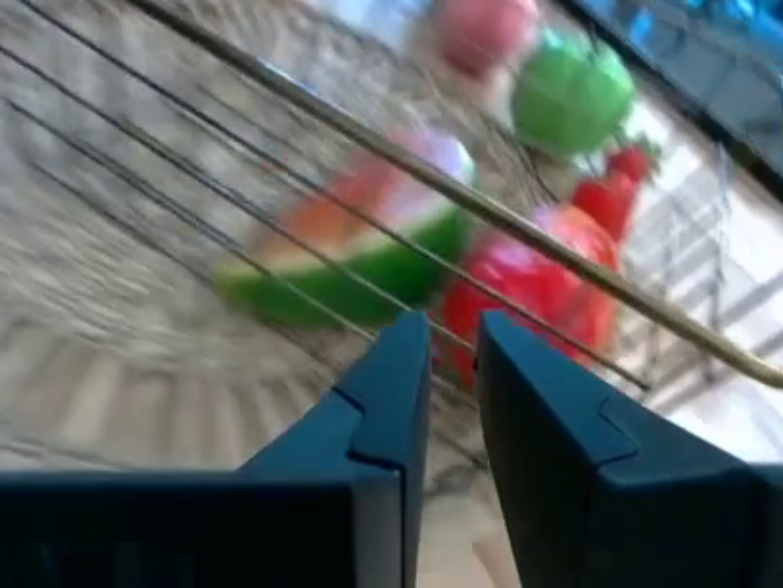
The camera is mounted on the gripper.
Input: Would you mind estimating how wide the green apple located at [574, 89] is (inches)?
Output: 2.9 in
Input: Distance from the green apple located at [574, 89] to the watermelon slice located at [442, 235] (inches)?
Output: 6.8 in
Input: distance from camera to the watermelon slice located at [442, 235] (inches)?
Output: 10.6 in
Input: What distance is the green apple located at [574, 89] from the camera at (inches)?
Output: 15.2 in
